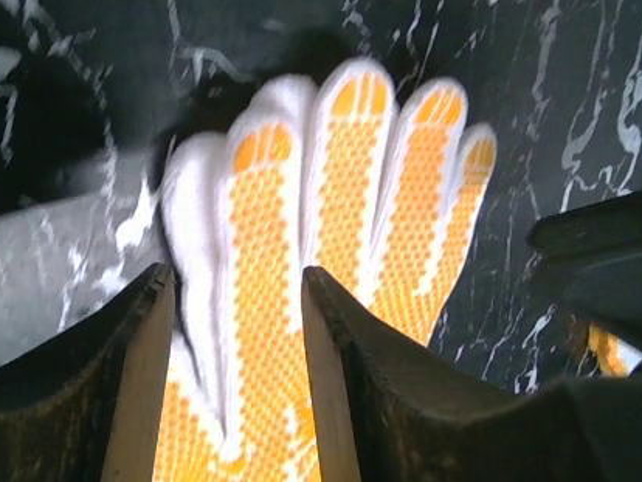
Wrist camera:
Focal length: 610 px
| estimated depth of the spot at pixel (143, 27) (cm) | 14.9 |
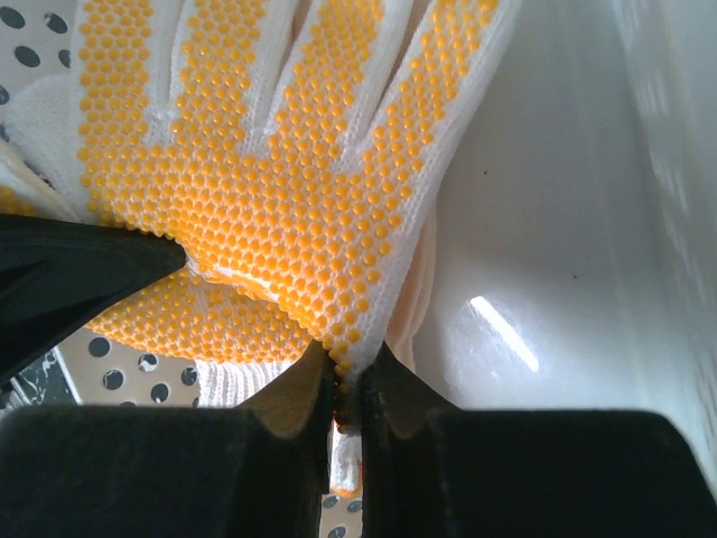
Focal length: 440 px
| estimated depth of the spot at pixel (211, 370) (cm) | 15.9 |
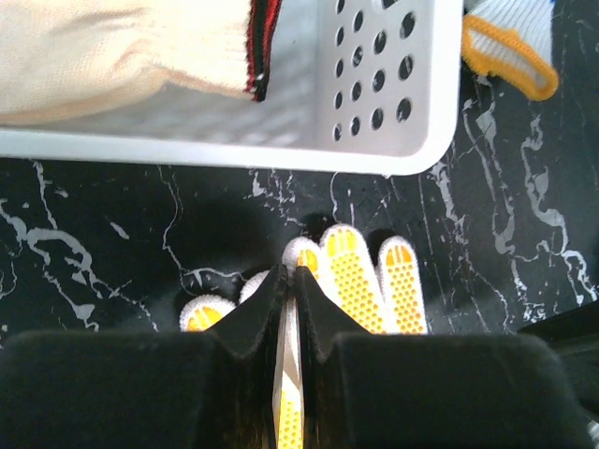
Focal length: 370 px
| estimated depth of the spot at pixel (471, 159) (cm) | 22.9 |
